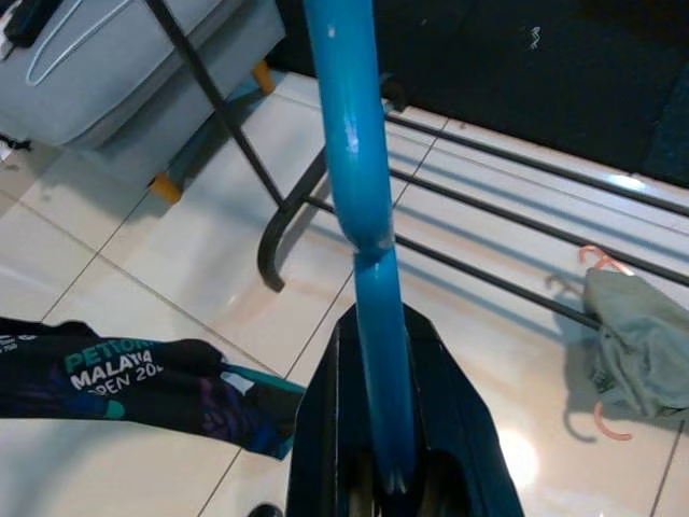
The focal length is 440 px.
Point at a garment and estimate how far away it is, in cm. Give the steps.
Position in the image: (642, 355)
Edge pixels: (636, 276), (636, 410)
Size in the image = 410 - 276 = 134 px
Actual size: about 17.4 cm
Distance from the camera = focal length * actual size / size in the image = 440 * 17.4 / 134 = 57.1 cm
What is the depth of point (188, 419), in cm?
57.6
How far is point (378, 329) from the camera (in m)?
0.064
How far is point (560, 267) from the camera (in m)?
0.762
